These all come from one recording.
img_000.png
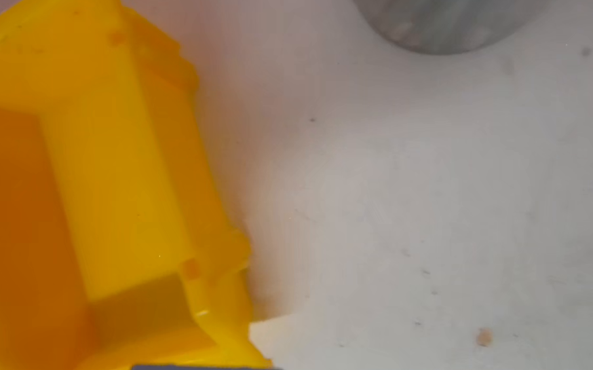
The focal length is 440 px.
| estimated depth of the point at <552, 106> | 212 millimeters |
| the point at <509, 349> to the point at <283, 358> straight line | 101 millimeters |
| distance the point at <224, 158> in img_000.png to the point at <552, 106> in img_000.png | 144 millimeters |
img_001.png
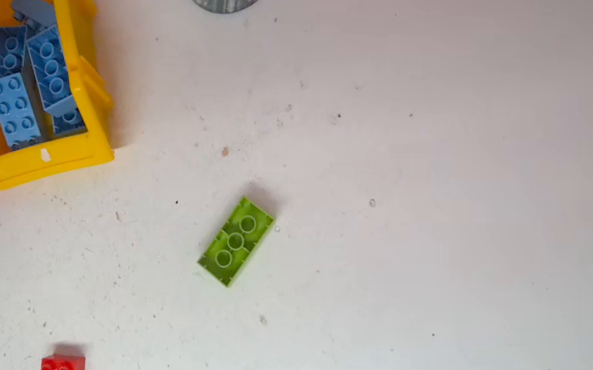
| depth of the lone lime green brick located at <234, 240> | 353 millimeters |
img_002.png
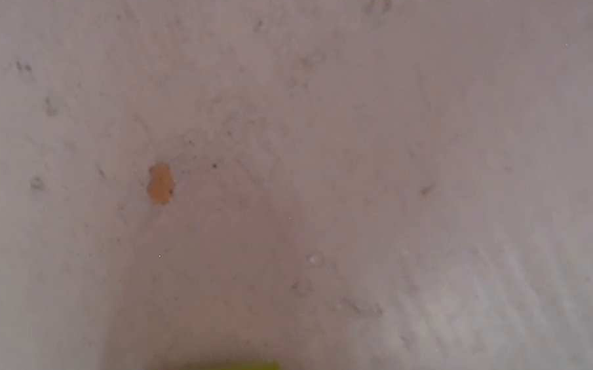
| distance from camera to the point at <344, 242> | 92 millimeters |
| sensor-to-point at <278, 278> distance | 92 millimeters |
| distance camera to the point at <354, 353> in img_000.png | 225 millimeters |
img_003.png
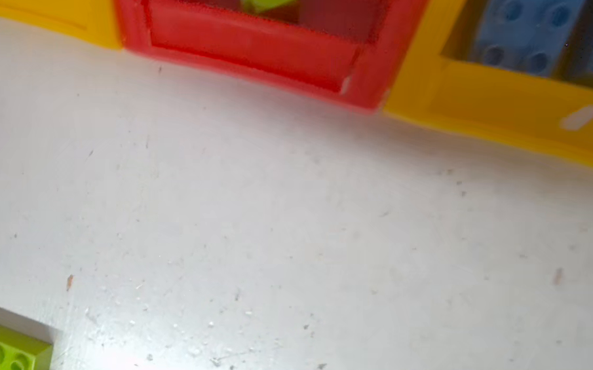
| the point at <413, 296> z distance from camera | 231 millimeters |
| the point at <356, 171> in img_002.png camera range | 90 millimeters |
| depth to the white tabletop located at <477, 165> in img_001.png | 383 millimeters |
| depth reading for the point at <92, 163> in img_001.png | 346 millimeters |
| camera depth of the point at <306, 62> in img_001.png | 395 millimeters |
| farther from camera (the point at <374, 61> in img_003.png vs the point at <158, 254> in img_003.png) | the point at <158, 254> in img_003.png |
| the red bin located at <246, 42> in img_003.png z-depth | 192 millimeters |
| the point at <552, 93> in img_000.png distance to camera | 212 millimeters |
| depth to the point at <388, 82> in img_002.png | 87 millimeters |
